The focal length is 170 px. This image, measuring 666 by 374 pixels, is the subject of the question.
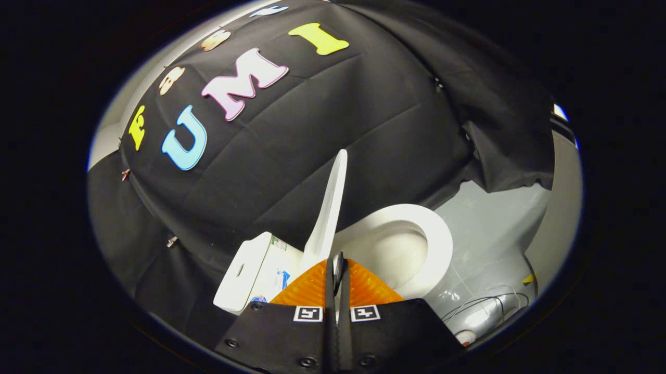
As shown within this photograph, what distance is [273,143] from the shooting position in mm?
658

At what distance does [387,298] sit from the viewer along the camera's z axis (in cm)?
7.8

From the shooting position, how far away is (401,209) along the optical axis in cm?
49.6

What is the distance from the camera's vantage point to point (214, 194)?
703 millimetres

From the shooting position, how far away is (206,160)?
2.068 feet

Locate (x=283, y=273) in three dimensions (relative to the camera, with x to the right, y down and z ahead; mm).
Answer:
(-162, 273, 439)

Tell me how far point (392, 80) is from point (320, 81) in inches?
12.67

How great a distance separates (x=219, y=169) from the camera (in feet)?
2.175

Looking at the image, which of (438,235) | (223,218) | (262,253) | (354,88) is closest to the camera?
(438,235)

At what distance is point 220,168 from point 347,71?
762 mm

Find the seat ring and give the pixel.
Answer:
(434, 236)

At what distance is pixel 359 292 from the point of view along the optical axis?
88 millimetres

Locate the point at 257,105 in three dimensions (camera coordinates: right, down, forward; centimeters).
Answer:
(-33.7, -42.8, 57.2)

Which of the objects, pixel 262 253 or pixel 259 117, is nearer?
pixel 262 253

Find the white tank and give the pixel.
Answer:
(252, 272)

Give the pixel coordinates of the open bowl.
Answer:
(398,254)

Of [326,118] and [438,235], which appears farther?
[326,118]

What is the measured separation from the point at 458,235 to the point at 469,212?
163 millimetres

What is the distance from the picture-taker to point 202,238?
0.792 m

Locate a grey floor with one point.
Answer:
(494,228)

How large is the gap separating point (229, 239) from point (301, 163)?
66.7 centimetres
